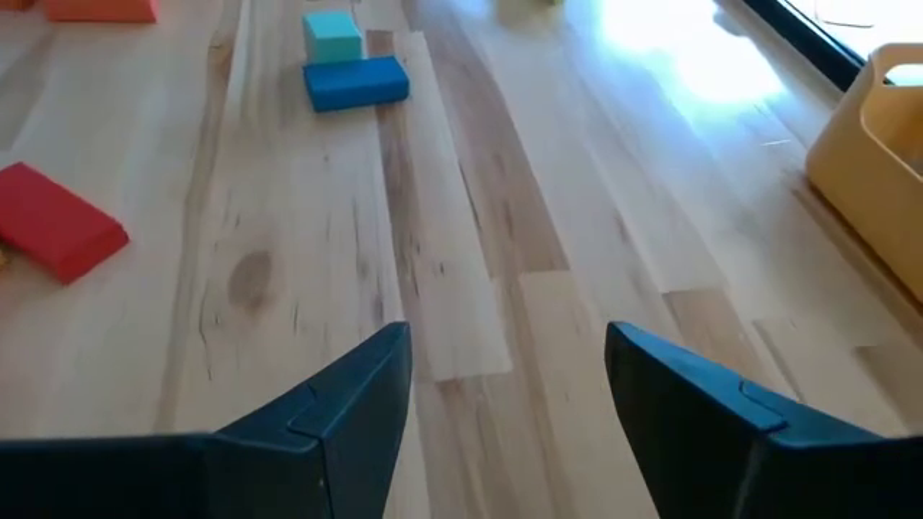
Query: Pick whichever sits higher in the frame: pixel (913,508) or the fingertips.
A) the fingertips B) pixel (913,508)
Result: A
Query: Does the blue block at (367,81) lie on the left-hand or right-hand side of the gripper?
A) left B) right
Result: A
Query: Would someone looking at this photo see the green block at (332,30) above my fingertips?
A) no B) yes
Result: B
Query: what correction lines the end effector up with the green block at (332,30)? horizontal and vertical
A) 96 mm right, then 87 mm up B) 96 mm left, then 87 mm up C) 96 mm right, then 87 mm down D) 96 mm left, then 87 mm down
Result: B
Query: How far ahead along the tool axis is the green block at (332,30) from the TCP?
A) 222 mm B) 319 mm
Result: A
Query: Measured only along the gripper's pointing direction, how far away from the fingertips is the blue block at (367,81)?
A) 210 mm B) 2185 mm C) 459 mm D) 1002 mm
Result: A
